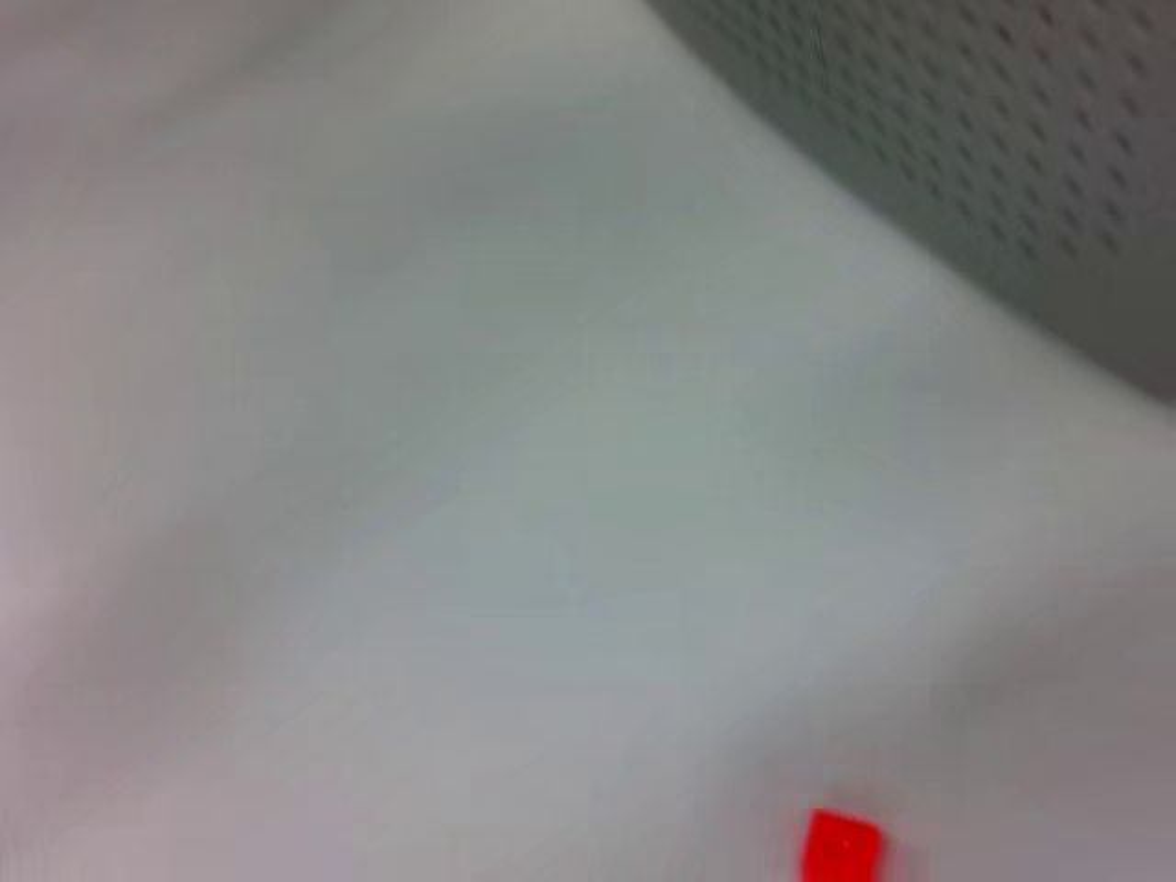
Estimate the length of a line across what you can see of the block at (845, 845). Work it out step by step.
Actual size ≈ 1.7 cm
Endpoints: (805, 845), (882, 845)
Size in pixels = 882 - 805 = 77 px
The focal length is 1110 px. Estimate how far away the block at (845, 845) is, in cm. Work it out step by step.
Depth = focal length · actual size / size in pixels = 1110 · 1.7 / 77 = 24.5 cm
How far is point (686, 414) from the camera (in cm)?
31.5
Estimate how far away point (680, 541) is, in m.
0.30
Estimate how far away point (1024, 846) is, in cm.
24.1
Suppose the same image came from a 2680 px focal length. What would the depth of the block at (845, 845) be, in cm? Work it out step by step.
Depth = focal length · actual size / size in pixels = 2680 · 1.7 / 77 = 59.2 cm
